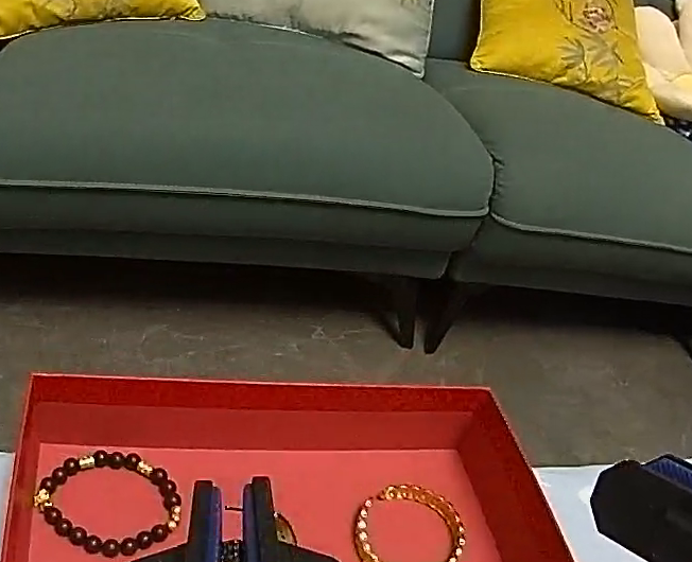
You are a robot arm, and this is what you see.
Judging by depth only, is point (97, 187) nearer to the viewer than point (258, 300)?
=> yes
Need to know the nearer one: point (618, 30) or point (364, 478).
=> point (364, 478)
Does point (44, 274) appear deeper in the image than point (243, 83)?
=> yes
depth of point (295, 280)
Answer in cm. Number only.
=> 116.9
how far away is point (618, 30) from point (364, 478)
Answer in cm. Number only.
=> 121.4
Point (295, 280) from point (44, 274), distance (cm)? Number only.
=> 43.8
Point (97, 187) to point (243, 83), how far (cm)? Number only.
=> 24.8
